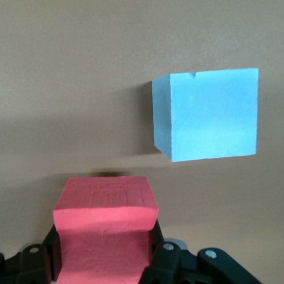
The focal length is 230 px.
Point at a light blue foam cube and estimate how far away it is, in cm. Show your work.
Location: (207, 115)
Edge pixels: (204, 71), (209, 158)
Apparent span = √((209 − 204)² + (158 − 71)²) = 87 px
Real span ≈ 5.9 cm
Distance = focal length × real span ÷ apparent span = 230 × 5.9 ÷ 87 = 15.6 cm
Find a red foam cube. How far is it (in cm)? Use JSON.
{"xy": [104, 227], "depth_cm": 12.9}
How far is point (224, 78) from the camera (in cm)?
15.0
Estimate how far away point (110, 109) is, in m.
0.205
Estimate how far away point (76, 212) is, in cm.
12.6
